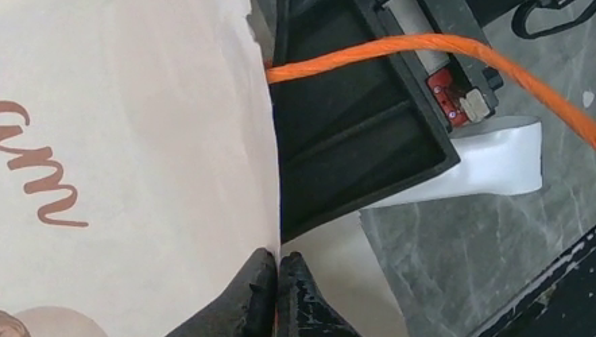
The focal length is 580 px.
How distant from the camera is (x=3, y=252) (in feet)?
0.852

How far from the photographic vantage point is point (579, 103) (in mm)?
375

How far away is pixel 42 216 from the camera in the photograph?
10.08 inches

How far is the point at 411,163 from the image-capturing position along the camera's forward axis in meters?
0.185

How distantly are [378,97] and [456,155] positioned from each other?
0.099 ft

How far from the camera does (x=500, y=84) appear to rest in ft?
0.584

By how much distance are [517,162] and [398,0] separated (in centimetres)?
7.2

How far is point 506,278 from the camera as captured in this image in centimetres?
36.6

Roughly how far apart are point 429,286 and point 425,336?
0.031 metres

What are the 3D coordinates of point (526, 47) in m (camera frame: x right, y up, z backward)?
(0.143, 0.075, -0.365)

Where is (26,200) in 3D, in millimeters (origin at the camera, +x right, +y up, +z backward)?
(-121, -14, -258)

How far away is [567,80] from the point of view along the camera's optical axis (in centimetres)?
37.3

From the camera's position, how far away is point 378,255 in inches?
13.59

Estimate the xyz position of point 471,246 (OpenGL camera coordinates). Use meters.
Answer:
(0.108, -0.048, -0.360)

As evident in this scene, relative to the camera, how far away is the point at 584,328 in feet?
1.242
